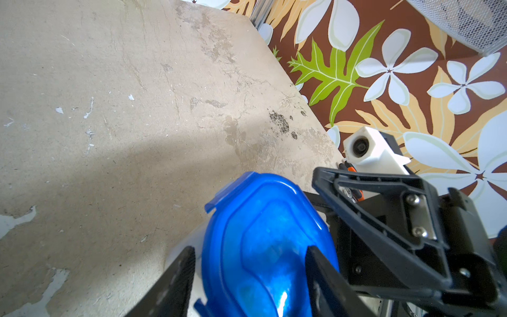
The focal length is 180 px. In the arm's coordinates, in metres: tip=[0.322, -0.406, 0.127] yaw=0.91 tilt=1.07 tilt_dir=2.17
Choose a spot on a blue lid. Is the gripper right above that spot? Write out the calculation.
Blue lid: at (264, 226)
Where the gripper would land: (252, 257)
Gap right in the image ≈ 0.001 m
Gap up in the image ≈ 0.013 m
Image right, in the arm's axes = (cos(yaw), sin(yaw)) = (cos(0.91), sin(0.91)) = (0.614, 0.790)
Image up, in the arm's axes = (-sin(yaw), cos(yaw)) = (-0.790, 0.614)
Move = gap right × image right + gap up × image up = 0.001 × (0.614, 0.790) + 0.013 × (-0.790, 0.614) = (-0.010, 0.009) m
New position = tip + move = (0.322, -0.406) + (-0.010, 0.009) = (0.312, -0.397) m
Distance to move = √((-0.010)² + 0.009²) = 0.013 m
Lined up (within 0.02 m)? 0.013 < 0.02, so yes
